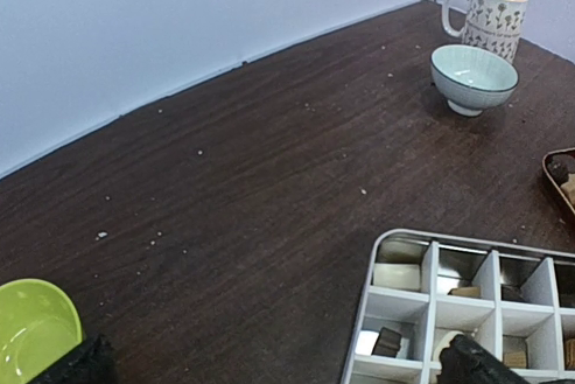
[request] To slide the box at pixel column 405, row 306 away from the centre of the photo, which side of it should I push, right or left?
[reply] left
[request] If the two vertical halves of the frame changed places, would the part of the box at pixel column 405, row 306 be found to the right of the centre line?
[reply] no
